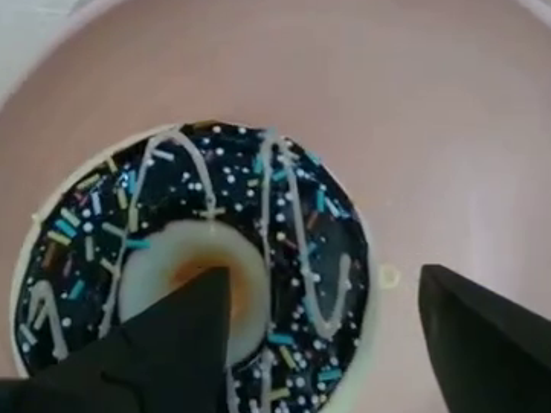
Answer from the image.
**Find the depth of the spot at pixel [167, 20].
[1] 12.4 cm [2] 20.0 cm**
[1] 12.4 cm

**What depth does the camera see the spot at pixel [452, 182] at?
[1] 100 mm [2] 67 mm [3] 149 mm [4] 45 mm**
[3] 149 mm

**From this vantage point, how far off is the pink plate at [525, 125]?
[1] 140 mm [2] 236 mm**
[1] 140 mm

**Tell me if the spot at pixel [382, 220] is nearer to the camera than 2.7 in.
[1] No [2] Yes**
[1] No

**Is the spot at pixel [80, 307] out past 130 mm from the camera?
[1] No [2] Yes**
[1] No

